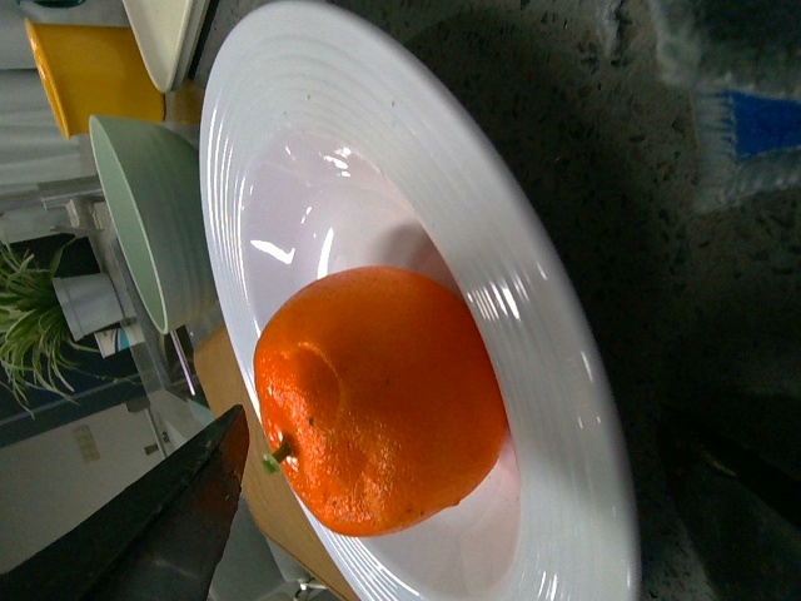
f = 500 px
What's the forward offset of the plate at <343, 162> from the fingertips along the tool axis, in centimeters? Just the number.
7.1
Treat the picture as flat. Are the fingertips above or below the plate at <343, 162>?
below
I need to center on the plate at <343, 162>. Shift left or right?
left
